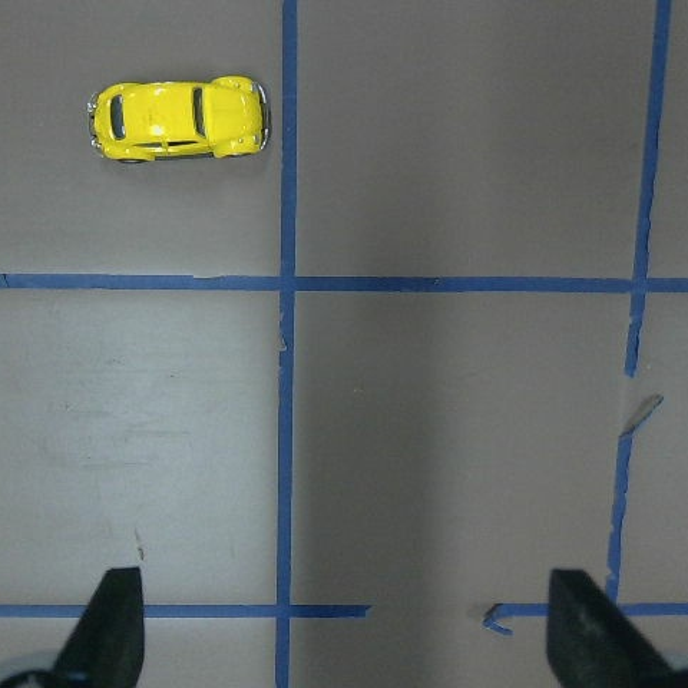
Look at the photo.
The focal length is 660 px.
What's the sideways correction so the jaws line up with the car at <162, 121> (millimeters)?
Left by 90 mm.
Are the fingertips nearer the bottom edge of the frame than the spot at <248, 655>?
No.
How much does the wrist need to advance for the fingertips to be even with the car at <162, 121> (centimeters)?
26.4 cm.
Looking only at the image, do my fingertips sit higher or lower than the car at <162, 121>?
Lower.
